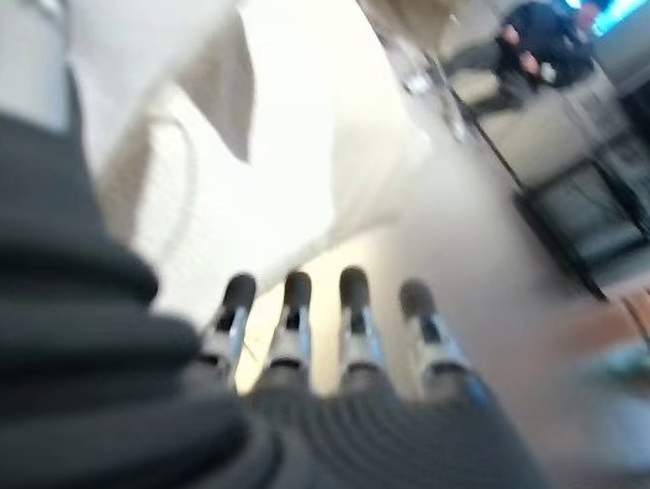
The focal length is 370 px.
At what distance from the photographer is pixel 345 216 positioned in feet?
1.911

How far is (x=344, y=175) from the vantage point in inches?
22.36

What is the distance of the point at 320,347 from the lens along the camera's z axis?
2.571ft

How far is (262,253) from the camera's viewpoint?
0.434 metres

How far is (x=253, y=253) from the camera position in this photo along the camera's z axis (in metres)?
0.421

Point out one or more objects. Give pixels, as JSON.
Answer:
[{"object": "cloth", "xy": [243, 126]}]

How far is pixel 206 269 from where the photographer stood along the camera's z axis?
0.362 meters

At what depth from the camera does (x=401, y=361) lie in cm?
97.7

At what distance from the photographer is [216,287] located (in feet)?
1.223
